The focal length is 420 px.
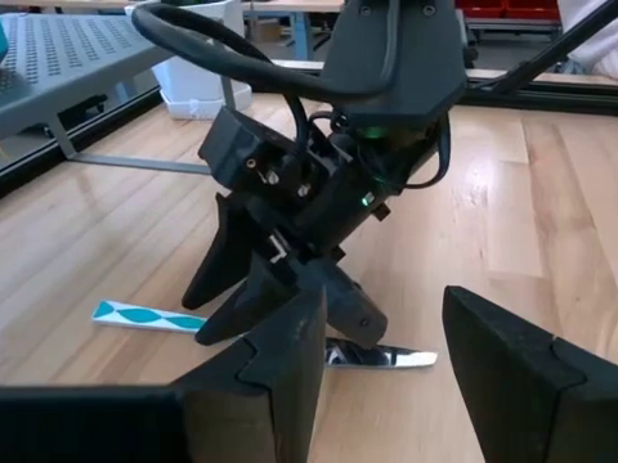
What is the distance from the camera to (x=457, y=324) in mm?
92

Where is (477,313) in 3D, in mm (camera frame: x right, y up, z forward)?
(35, -17, 83)

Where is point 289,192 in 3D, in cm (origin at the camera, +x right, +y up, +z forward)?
(-1.0, 2.1, 22.9)

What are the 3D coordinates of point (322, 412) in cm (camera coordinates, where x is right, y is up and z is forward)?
(0.8, -10.1, 23.0)

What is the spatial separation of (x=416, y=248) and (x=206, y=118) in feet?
1.255

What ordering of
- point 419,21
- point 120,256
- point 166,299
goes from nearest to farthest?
1. point 419,21
2. point 166,299
3. point 120,256

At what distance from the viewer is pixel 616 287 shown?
281 millimetres

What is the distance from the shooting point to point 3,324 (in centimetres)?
30.8

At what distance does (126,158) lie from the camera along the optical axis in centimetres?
50.7

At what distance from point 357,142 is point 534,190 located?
0.812 feet

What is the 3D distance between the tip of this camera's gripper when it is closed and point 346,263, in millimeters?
221

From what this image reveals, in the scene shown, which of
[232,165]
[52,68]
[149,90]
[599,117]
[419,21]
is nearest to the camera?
[419,21]

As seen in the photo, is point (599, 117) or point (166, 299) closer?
point (166, 299)

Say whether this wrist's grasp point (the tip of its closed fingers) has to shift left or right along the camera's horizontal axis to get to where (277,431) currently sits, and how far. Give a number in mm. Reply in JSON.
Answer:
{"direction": "left", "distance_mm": 26}

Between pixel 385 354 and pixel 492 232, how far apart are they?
16.1 centimetres

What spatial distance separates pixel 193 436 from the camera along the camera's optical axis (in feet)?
0.125

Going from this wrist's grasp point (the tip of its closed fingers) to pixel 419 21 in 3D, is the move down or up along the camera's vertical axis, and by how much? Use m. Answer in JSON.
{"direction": "up", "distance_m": 0.113}

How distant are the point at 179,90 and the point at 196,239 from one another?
0.979 ft

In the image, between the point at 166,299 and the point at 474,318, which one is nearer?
the point at 474,318

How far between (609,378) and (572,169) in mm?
442

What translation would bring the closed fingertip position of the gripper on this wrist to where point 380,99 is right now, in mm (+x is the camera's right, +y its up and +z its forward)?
(10, 77, 70)

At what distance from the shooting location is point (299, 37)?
202.8 cm

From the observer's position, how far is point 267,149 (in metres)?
0.211

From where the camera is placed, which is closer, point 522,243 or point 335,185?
point 335,185

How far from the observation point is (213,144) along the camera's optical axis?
0.739ft

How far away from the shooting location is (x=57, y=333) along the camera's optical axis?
297 mm

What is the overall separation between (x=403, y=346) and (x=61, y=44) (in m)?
0.322
